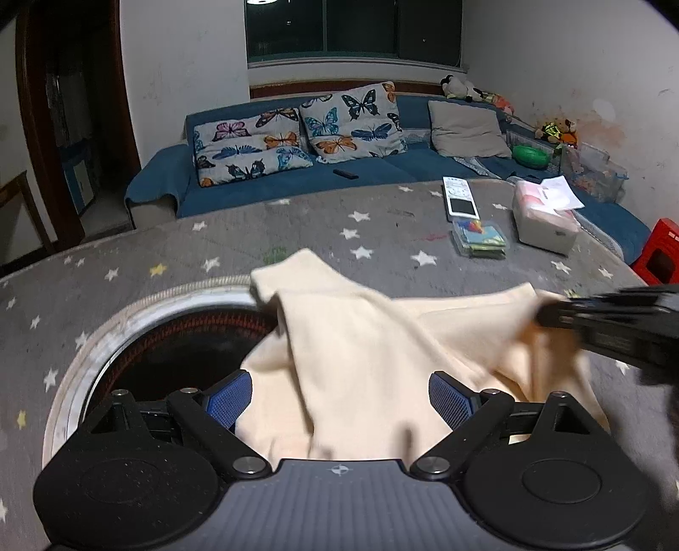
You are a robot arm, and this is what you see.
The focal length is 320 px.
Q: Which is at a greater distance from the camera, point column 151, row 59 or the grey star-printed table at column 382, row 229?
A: Point column 151, row 59.
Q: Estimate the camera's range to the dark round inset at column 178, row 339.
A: 0.266 m.
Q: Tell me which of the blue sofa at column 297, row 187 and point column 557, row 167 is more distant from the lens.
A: Point column 557, row 167.
